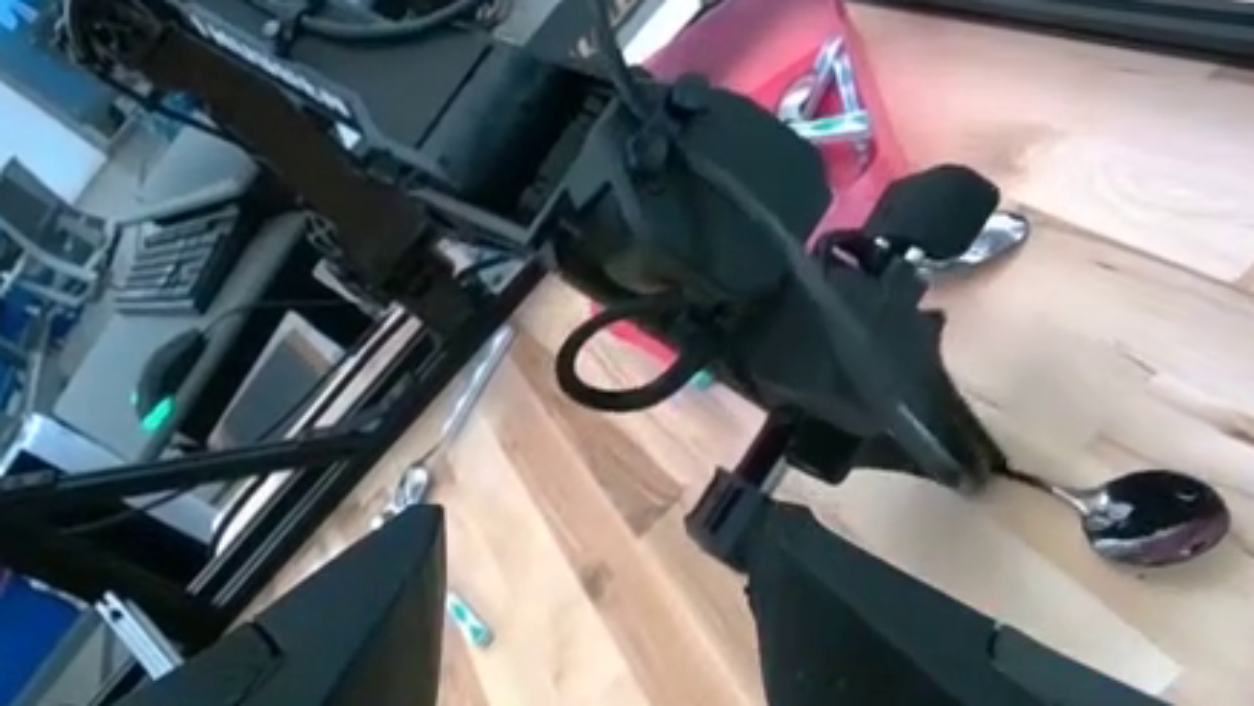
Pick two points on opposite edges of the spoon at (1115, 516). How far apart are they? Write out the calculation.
Actual size ≈ 3.0 cm
Endpoints: (1115, 479), (1115, 560)
Size in the image = 560 - 479 = 81 px
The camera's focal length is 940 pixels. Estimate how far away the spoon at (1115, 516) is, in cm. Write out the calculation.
Depth = focal length × actual size / size in the image = 940 × 3.0 / 81 = 34.8 cm
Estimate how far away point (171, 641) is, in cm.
80.2
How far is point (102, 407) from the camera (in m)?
1.244
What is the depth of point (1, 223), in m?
4.475
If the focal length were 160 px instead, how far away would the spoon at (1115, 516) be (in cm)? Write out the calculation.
Depth = focal length × actual size / size in the image = 160 × 3.0 / 81 = 5.9 cm
